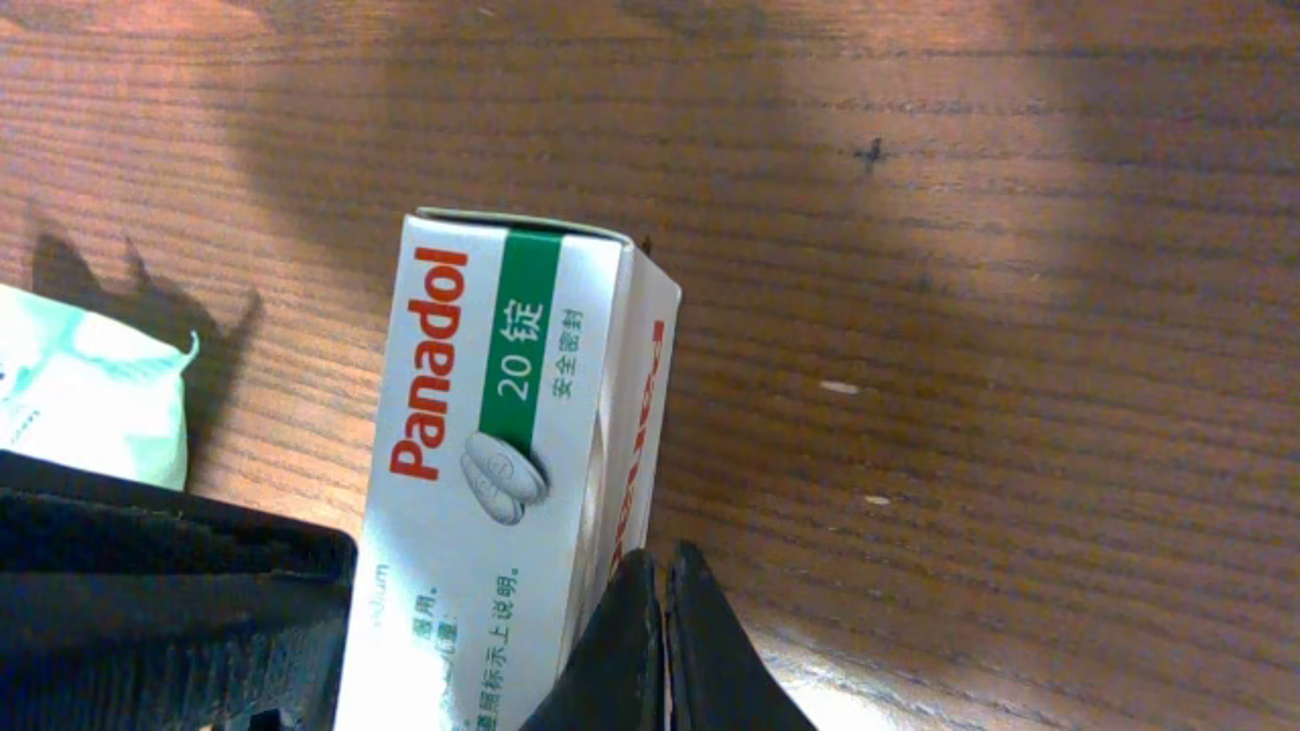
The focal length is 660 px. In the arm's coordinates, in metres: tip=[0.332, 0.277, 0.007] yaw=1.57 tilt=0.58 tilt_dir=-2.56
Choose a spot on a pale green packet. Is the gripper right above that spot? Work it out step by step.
Pale green packet: pixel (92, 386)
Going straight down, the gripper lands at: (642, 604)
Offset right in the picture ≈ -0.112 m
Offset up in the picture ≈ 0.032 m
Picture right, in the arm's axes = (cos(yaw), sin(yaw)) = (cos(1.57), sin(1.57)) = (0.001, 1.000)
Picture up, in the arm's axes = (-sin(yaw), cos(yaw)) = (-1.000, 0.001)
Move = offset right * picture right + offset up * picture up = -0.112 * (0.001, 1.000) + 0.032 * (-1.000, 0.001) = (-0.032, -0.112) m
New position = tip + move = (0.332, 0.277) + (-0.032, -0.112) = (0.300, 0.165) m
Distance to move = sqrt((-0.032)^2 + (-0.112)^2) = 0.116 m
Lined up (within 0.02 m)? 0.116 >= 0.02, so no
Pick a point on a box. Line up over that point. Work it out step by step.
Box: pixel (535, 301)
Going straight down, the gripper lands at: (642, 604)
Offset right in the picture ≈ 0.002 m
Offset up in the picture ≈ 0.039 m
Picture right, in the arm's axes = (cos(yaw), sin(yaw)) = (cos(1.57), sin(1.57)) = (0.001, 1.000)
Picture up, in the arm's axes = (-sin(yaw), cos(yaw)) = (-1.000, 0.001)
Move = offset right * picture right + offset up * picture up = 0.002 * (0.001, 1.000) + 0.039 * (-1.000, 0.001) = (-0.039, 0.002) m
New position = tip + move = (0.332, 0.277) + (-0.039, 0.002) = (0.293, 0.279) m
Distance to move = sqrt((-0.039)^2 + 0.002^2) = 0.039 m
Lined up to begin with (within 0.02 m)? 0.039 >= 0.02, so no
